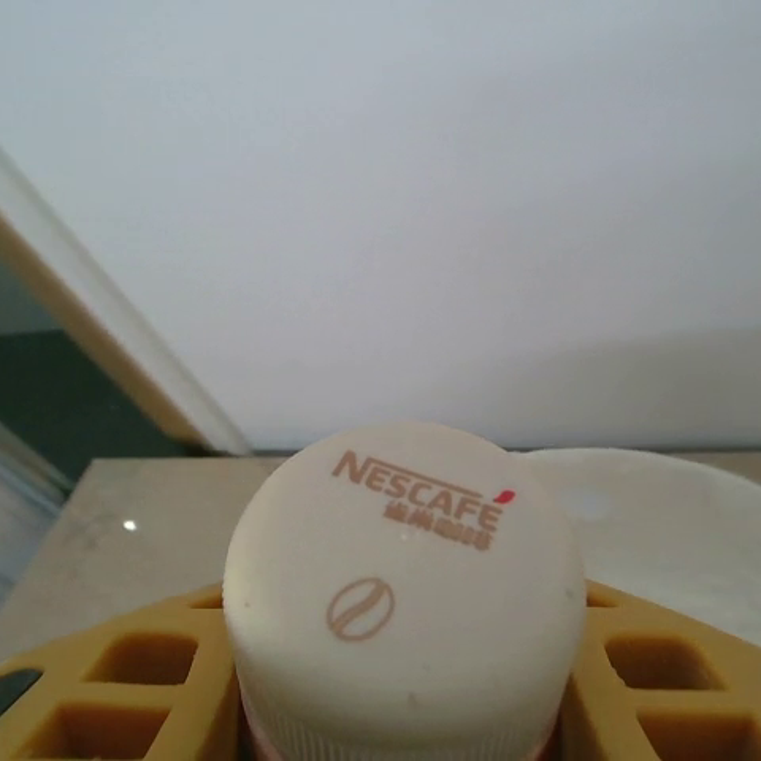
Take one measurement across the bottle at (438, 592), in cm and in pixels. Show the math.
Actual size ≈ 3.5 cm
Endpoints: (224, 592), (584, 592)
Size in pixels = 584 − 224 = 360 px
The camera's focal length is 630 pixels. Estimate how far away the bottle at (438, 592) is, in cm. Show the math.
Distance = focal length × actual size / size in pixels = 630 × 3.5 / 360 = 6.1 cm
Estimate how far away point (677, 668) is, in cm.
6.9
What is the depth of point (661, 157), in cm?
40.0
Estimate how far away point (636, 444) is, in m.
0.624
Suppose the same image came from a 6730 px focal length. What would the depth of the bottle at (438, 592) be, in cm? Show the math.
Distance = focal length × actual size / size in pixels = 6730 × 3.5 / 360 = 65.4 cm
